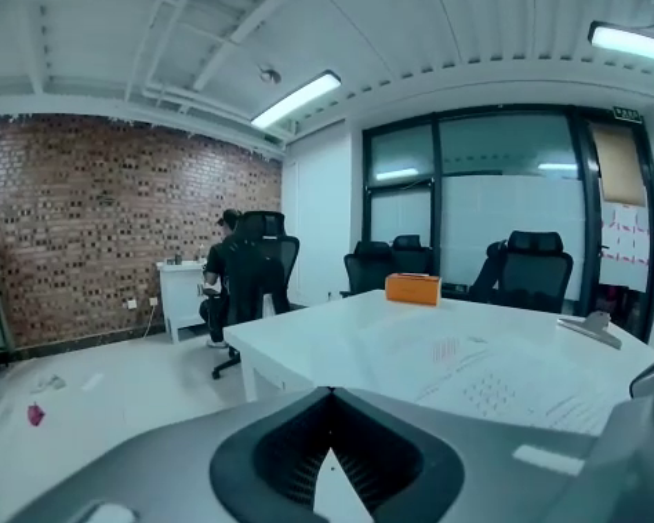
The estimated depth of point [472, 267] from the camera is 2.0 metres.
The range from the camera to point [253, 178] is 2.9 metres.
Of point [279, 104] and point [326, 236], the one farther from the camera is point [326, 236].
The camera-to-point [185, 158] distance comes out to 2.2 metres.
